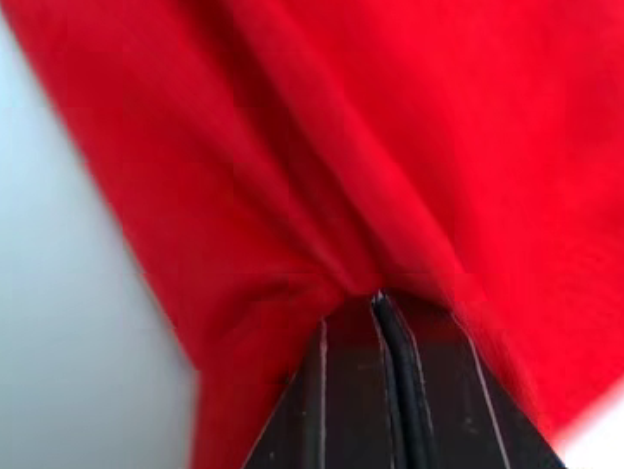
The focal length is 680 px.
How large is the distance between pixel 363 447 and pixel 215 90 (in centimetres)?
6.1

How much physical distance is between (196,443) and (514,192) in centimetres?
5.9

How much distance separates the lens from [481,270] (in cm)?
9.6

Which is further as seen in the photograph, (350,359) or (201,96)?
(201,96)

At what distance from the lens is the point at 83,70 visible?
0.10 meters

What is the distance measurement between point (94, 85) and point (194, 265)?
33 millimetres

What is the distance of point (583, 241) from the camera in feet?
0.33

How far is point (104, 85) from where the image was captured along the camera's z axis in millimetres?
104

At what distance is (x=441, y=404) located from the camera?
0.215 ft

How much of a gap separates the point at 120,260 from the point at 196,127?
23 millimetres

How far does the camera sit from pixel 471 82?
10.7cm

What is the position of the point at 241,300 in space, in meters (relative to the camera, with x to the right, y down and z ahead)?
(-0.010, 0.009, 0.094)

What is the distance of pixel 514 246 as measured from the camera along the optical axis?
98mm

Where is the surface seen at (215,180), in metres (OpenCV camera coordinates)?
(-0.014, -0.008, 0.100)

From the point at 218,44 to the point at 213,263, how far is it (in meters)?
0.03

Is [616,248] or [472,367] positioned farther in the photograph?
[616,248]

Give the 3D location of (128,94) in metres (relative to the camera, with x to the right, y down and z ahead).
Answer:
(-0.027, -0.021, 0.103)

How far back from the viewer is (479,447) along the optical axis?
0.06 meters

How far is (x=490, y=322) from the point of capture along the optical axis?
0.09 m

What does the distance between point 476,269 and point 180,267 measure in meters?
0.04
